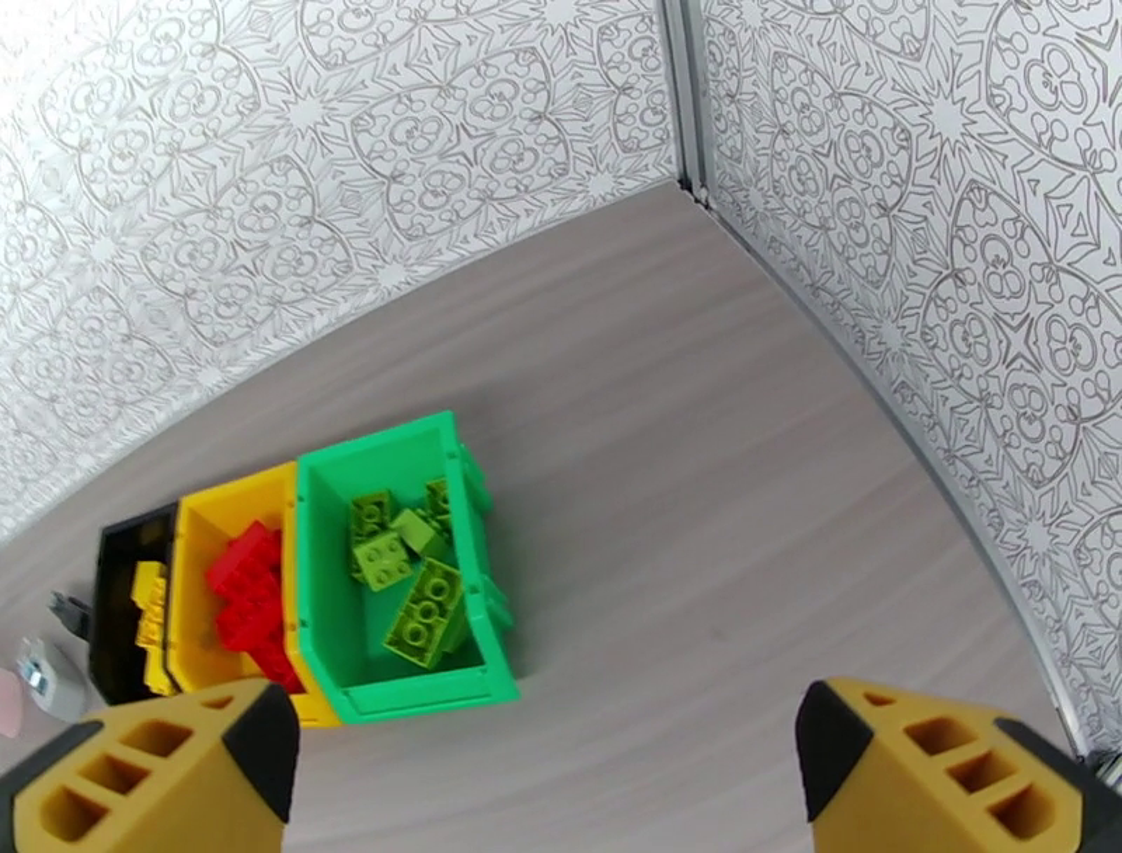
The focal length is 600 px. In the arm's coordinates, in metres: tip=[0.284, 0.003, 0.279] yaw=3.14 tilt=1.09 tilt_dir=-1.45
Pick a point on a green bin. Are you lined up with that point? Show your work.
Green bin: at (407, 456)
Spot straight below the gripper: (672, 762)
Offset right in the image ≈ -0.156 m
Offset up in the image ≈ 0.200 m
Image right, in the arm's axes = (cos(yaw), sin(yaw)) = (cos(3.14), sin(3.14)) = (-1.000, 0.002)
Image up, in the arm's axes = (-sin(yaw), cos(yaw)) = (-0.002, -1.000)
Move = offset right × image right + offset up × image up = -0.156 × (-1.000, 0.002) + 0.200 × (-0.002, -1.000) = (0.156, -0.200) m
New position = tip + move = (0.284, 0.003) + (0.156, -0.200) = (0.440, -0.197) m
Length of the move = √(0.156² + (-0.200)²) = 0.254 m
Lined up (within 0.02 m)? 0.254 ≥ 0.02, so no
